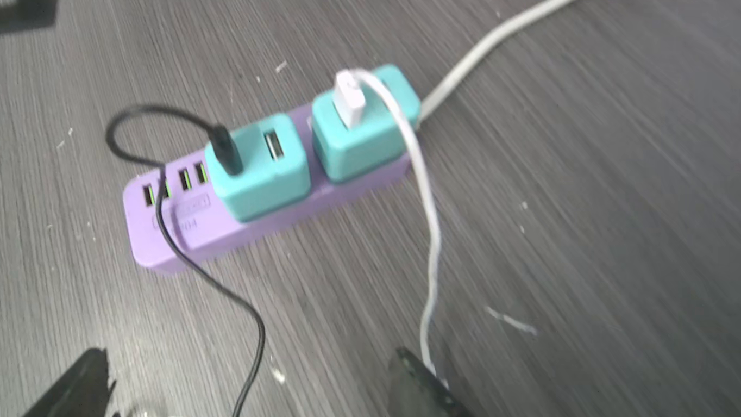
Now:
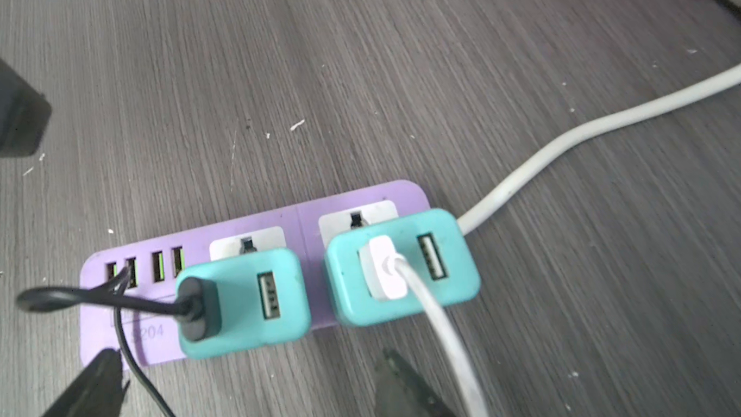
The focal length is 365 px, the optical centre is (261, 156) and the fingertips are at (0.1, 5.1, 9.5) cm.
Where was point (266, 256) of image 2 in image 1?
[269, 121]
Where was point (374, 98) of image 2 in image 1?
[340, 35]
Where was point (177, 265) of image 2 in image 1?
[200, 176]
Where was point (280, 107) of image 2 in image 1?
[264, 56]
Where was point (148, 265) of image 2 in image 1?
[176, 180]
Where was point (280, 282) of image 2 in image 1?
[281, 135]
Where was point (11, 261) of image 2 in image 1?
[57, 216]
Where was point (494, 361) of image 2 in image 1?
[462, 208]
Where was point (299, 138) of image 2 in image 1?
[283, 76]
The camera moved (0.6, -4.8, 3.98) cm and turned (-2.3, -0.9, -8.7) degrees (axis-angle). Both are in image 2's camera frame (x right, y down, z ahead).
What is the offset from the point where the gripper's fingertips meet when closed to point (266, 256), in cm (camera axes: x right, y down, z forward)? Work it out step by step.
Same point in image 1: (269, 121)
Lens distortion: small
Corrected for the turn = (269, 121) rotated by (2.3, 0.9, 8.7) degrees = (281, 108)
Parallax in y = 108 - 256 = -148 px
Pixels from centre = 108 - 156 = -48 px
Depth = (focal length * move down - pixels from centre * move ahead) / parallax = (365 * (-4.8) - (-48) * 3.98) / (-148) = (-1752 - (-191.04)) / (-148) = -1560.96 / (-148) = 10.5 cm
Right of the camera ~ 0.1 cm
Down from the camera ~ 2.7 cm
From the fingertips = (right, down, depth) - fingertips = (0.1, 2.7, 10.5) - (0.1, 5.1, 9.5) = (0.0, -2.4, 1.0) cm
Between the fingers? no
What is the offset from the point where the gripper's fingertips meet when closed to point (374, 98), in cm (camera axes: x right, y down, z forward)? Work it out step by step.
Same point in image 1: (340, 35)
Lens distortion: small, but non-square pixels can throw off triangulation
Depth by eye ~ 20.8 cm
Right of the camera ~ 6.4 cm
Down from the camera ~ -3.1 cm
From the fingertips = (right, down, depth) - fingertips = (6.4, -3.1, 20.8) - (0.1, 5.1, 9.5) = (6.3, -8.2, 11.3) cm
Between the fingers? no
